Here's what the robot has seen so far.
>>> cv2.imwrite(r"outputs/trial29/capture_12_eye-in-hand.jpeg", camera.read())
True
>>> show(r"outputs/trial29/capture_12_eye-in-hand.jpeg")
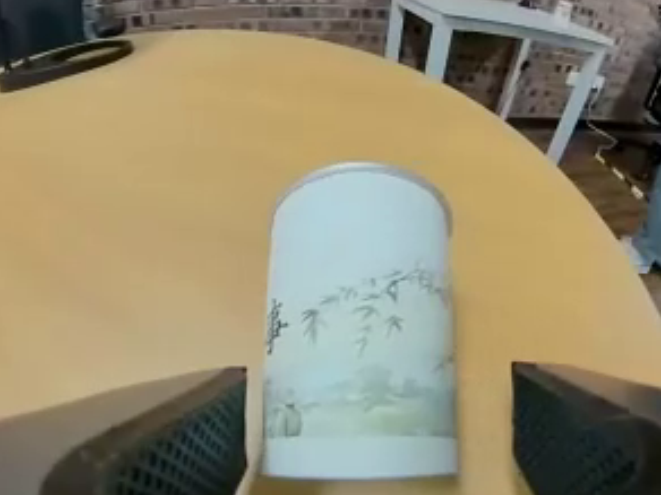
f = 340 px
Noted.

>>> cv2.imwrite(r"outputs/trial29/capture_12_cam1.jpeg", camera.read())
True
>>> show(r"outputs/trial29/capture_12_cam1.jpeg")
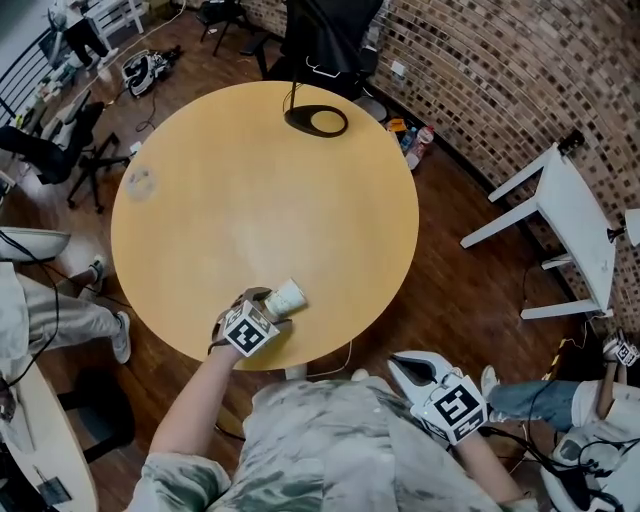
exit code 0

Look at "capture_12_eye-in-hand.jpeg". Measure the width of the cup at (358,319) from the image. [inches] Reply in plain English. The cup at (358,319) is roughly 2.2 inches across.
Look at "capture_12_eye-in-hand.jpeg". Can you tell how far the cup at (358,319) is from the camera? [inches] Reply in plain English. In camera coordinates, the cup at (358,319) has a depth of 3.5 inches.
